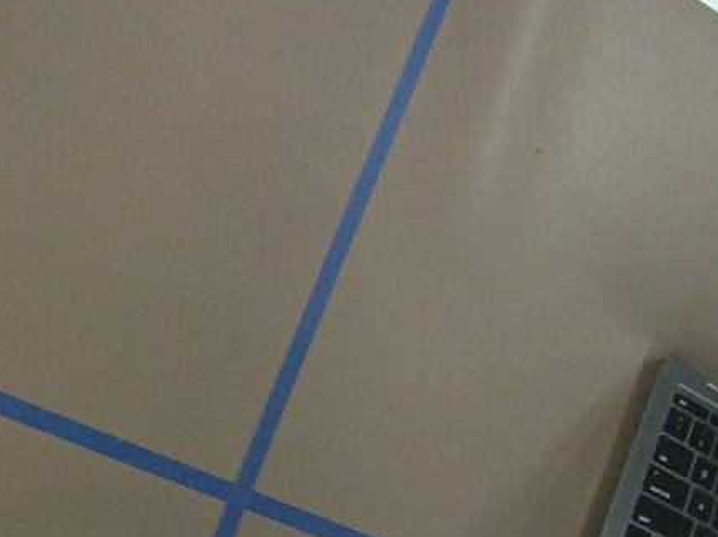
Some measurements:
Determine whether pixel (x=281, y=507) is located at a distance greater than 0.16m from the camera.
Yes.
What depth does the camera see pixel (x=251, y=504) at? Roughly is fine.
0.39m.
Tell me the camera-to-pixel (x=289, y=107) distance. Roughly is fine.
0.42m.
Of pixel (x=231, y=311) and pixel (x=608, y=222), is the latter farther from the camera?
Yes.
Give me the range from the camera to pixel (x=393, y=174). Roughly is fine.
0.44m.
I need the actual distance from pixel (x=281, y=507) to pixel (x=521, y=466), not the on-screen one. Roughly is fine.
0.14m.
